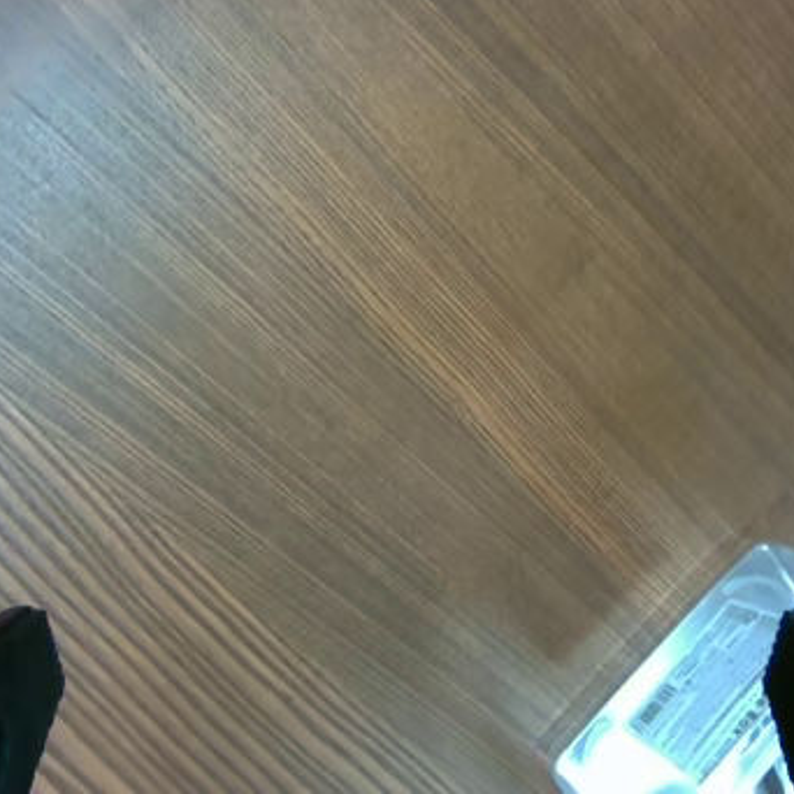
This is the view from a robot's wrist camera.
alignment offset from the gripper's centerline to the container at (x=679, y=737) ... Right 10.7 cm; down 19.5 cm.
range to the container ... 30.8 cm.
